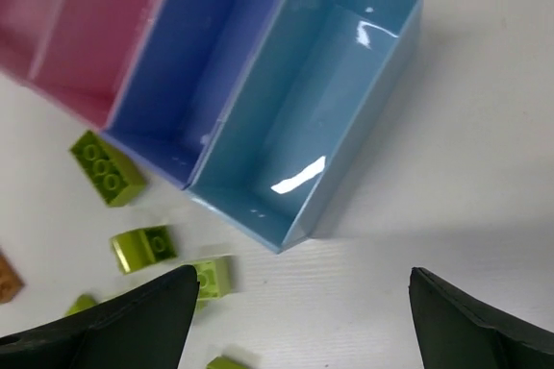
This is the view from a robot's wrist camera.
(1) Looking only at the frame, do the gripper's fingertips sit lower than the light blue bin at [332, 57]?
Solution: yes
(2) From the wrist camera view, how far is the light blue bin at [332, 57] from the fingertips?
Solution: approx. 19.8 centimetres
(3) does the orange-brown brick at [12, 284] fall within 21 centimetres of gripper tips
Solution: no
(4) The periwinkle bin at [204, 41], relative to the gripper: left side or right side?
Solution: left
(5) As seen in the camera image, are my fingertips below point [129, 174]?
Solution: yes
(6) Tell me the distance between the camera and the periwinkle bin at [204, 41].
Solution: approx. 28.9 centimetres
